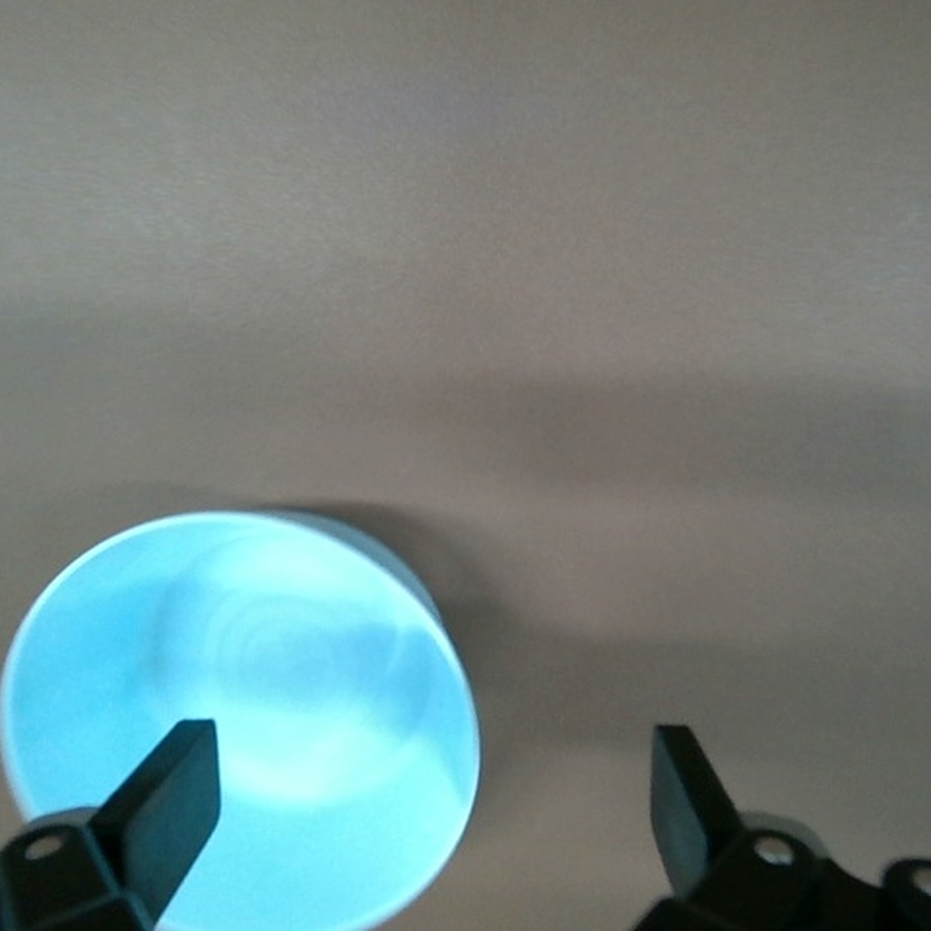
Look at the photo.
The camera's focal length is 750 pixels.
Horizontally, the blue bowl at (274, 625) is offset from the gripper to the left.
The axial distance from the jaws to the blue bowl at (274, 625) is 56 mm.
